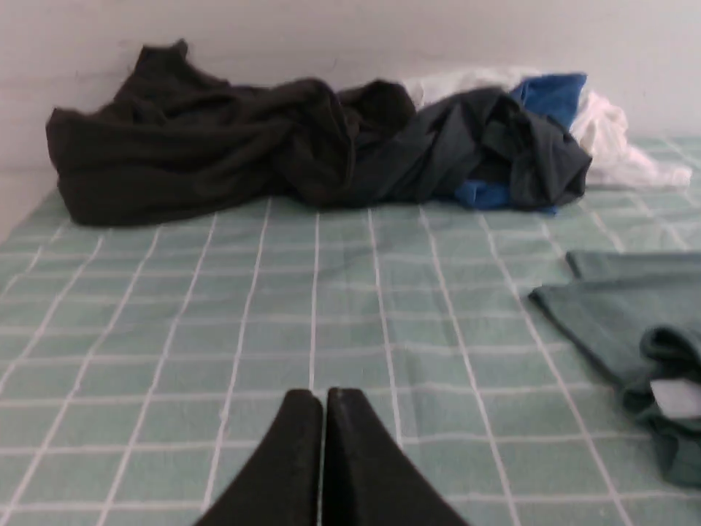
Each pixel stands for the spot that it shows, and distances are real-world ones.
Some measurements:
Let me check the distance from point (20,242) to point (333,189). Roughly is fine.
Somewhere around 279mm.
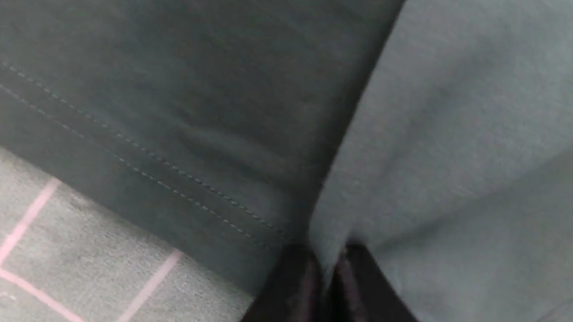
Let me check the distance from point (413,193) to point (363,310). Roughly is fine.
Somewhere around 77mm.
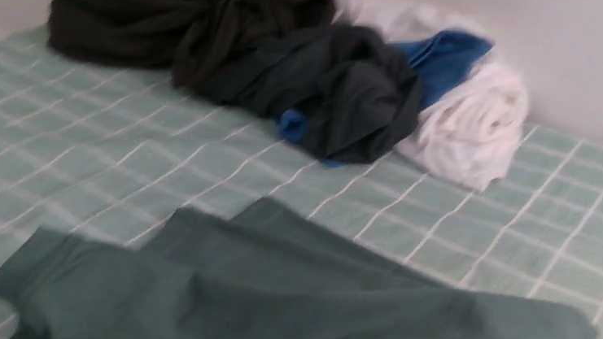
Let me check the distance from point (586,179) to point (513,54). Roughly is fine.
Somewhere around 165mm.
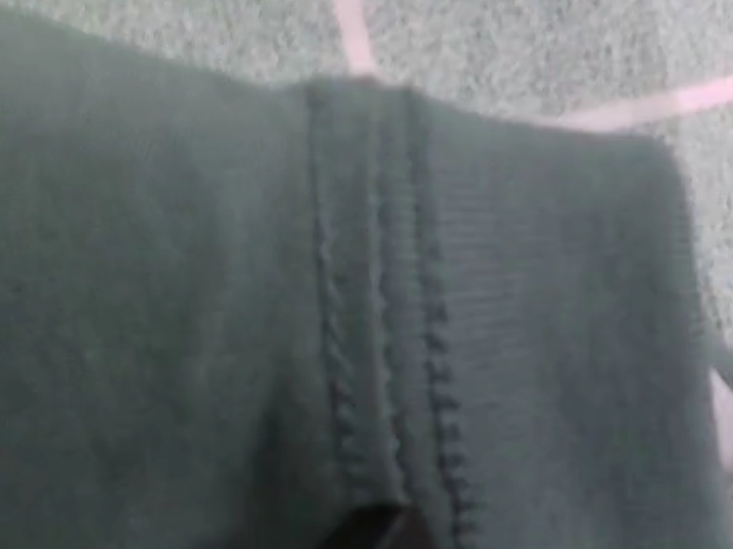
Let me check the distance from point (707,247) to point (219,42). Roughly is fine.
Somewhere around 56mm.
